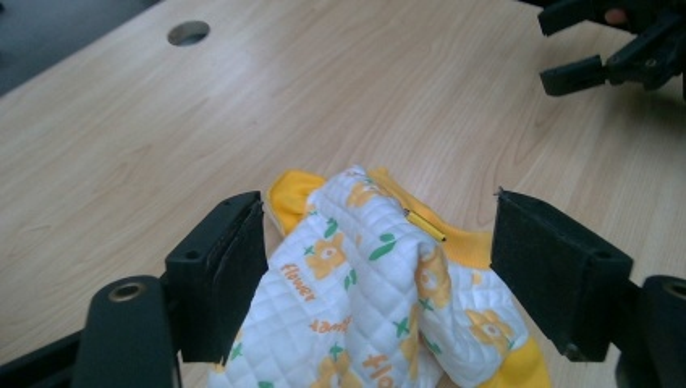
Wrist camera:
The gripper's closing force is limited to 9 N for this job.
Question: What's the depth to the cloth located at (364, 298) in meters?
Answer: 0.155

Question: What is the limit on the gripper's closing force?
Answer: 9 N

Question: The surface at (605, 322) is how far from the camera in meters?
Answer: 0.068

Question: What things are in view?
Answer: A white and yellow floral cloth item on a wooden table with a round hole, black gripper jaws on either side of it, and part of another black gripper at the top right.

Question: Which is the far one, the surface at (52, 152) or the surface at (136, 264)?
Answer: surface at (52, 152)

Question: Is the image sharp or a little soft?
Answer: A little soft

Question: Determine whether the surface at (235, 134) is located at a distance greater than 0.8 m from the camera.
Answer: no

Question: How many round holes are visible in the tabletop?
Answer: One

